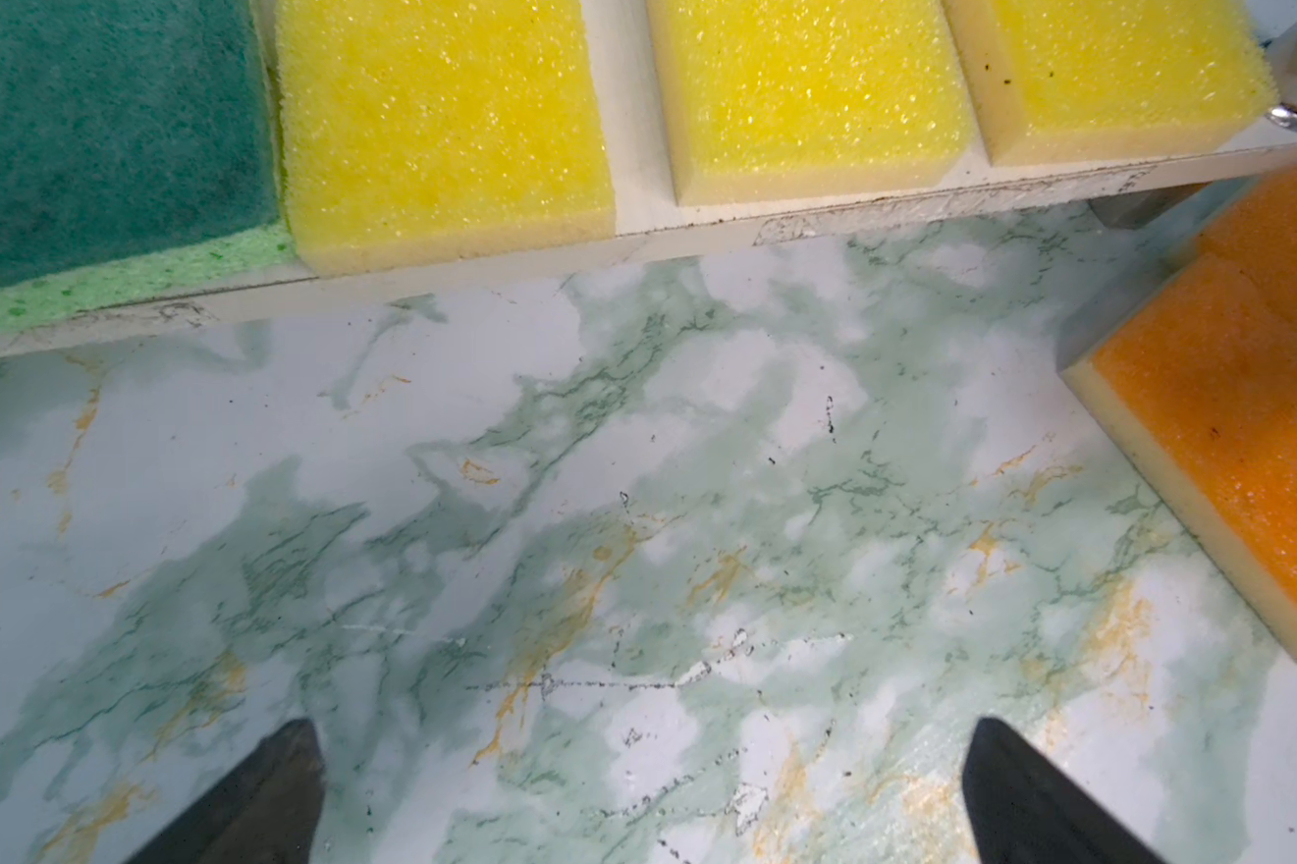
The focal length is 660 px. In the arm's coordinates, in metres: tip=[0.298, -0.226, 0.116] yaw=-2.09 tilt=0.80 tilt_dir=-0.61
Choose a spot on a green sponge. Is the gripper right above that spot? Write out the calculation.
Green sponge: at (59, 165)
Going straight down, the gripper lands at: (596, 686)
Offset right in the picture ≈ -0.113 m
Offset up in the picture ≈ 0.098 m
Picture right, in the arm's axes = (cos(yaw), sin(yaw)) = (cos(-2.09), sin(-2.09)) = (-0.496, -0.868)
Picture up, in the arm's axes = (-sin(yaw), cos(yaw)) = (0.868, -0.496)
Move = offset right × picture right + offset up × picture up = -0.113 × (-0.496, -0.868) + 0.098 × (0.868, -0.496) = (0.141, 0.049) m
Goal = tip + move = (0.298, -0.226) + (0.141, 0.049) = (0.439, -0.177) m
Distance to move = √(0.141² + 0.049²) = 0.149 m
Lined up (within 0.02 m)? 0.149 ≥ 0.02, so no
